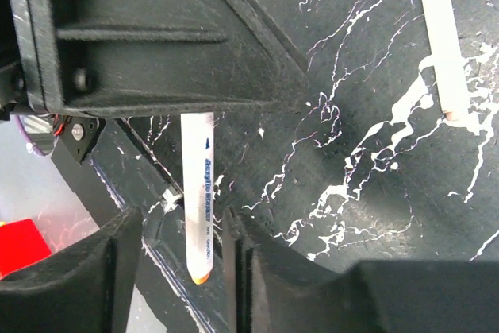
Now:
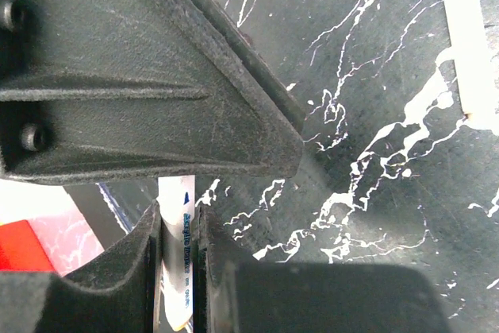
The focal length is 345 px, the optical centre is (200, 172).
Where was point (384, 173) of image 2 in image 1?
[374, 166]
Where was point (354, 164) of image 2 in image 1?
[347, 158]
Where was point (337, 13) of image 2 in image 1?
[331, 24]
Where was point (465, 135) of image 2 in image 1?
[444, 132]
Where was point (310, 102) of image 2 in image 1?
[308, 103]
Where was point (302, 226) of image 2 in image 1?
[301, 216]
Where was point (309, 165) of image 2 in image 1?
[308, 160]
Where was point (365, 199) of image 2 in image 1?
[358, 190]
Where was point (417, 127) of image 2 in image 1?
[403, 125]
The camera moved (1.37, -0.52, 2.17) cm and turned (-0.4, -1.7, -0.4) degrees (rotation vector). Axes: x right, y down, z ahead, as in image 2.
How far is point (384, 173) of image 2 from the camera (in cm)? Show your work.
In image 1: (374, 166)
Lens distortion: small
Corrected for the turn = (374, 166) rotated by (0.4, 1.7, 0.4) degrees = (387, 165)
Disparity in y = 165 - 173 = -8 px, too small to triangulate
Depth by eye: about 20.5 cm
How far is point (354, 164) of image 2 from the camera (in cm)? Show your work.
In image 1: (347, 158)
Lens distortion: small
Corrected for the turn = (347, 158) rotated by (0.4, 1.7, 0.4) degrees = (359, 156)
Disparity in y = 156 - 164 = -8 px, too small to triangulate
Depth by eye: about 21.5 cm
